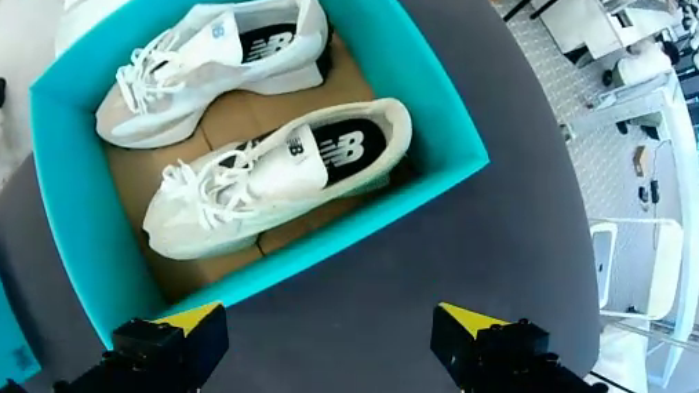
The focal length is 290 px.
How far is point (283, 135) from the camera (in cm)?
23.0
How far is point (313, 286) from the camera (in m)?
0.335
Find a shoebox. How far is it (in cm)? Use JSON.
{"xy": [98, 186], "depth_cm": 26.2}
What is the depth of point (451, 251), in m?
0.355
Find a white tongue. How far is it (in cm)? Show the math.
Position in the image: (291, 170)
Edge pixels: (250, 181), (319, 155)
Apparent size = √((319 - 250)² + (181 - 155)²) = 74 px
Real size ≈ 5.9 cm
Distance = focal length · real size / apparent size = 290 · 5.9 / 74 = 23.1 cm
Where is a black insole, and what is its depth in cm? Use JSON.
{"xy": [353, 142], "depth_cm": 29.2}
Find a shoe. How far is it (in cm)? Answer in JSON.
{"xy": [211, 207], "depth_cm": 22.9}
